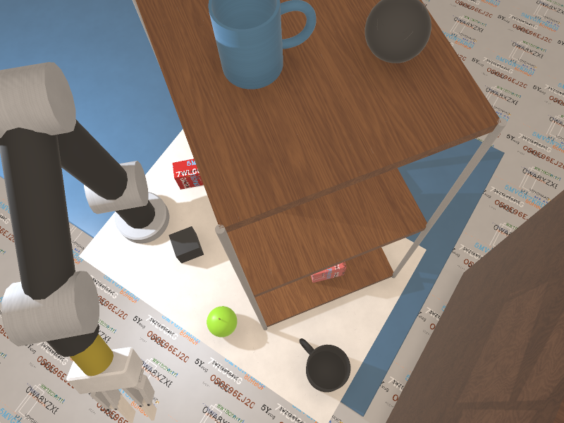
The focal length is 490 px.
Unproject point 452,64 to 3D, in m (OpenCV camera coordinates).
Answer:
(0.184, -0.158, 0.528)

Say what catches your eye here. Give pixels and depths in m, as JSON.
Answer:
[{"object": "mug", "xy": [326, 366], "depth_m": 1.020}, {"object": "ball", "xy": [397, 29], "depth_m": 0.476}, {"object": "box", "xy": [187, 174], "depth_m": 1.128}, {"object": "cube", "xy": [186, 244], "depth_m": 1.076}]

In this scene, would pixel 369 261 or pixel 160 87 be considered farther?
pixel 160 87

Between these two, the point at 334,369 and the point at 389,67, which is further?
the point at 334,369

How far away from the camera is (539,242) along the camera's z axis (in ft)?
3.763

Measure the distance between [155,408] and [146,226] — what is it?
0.400 m

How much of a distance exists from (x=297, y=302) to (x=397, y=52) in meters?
0.675

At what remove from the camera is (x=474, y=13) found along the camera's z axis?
7.921ft

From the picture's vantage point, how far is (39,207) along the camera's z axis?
0.642 m

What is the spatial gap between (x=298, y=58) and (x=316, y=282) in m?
0.628

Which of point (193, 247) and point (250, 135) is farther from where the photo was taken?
point (193, 247)

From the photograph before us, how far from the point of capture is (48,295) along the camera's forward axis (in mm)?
670

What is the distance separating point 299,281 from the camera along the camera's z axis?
107.6 cm

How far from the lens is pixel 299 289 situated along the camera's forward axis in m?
1.070

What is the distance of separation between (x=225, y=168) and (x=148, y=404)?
0.543m

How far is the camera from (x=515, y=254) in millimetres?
1310

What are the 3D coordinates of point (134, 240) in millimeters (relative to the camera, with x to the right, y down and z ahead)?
(-334, 65, 1113)

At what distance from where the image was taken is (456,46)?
2.344m
